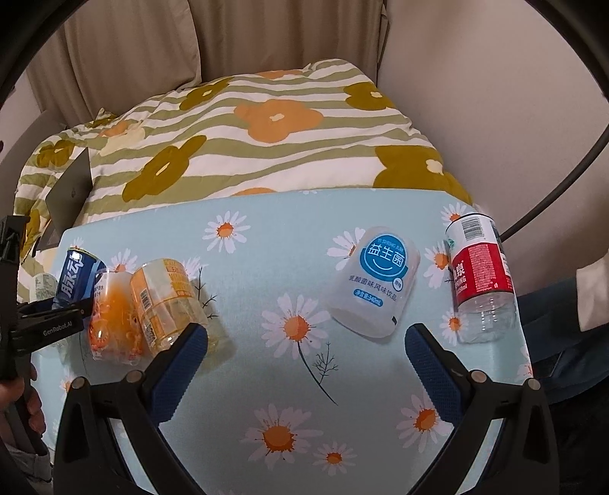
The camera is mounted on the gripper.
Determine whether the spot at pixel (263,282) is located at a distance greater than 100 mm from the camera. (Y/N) Y
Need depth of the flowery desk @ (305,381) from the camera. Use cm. Estimated at 18.3 cm.
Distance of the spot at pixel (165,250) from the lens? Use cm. The camera is 23.8 cm from the spot at pixel (165,250).
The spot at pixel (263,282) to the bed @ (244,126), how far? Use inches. Approximately 23.0 in.
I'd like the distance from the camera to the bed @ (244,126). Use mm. Approximately 605 mm.
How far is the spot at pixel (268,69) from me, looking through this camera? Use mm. Roughly 1003 mm from the viewpoint.
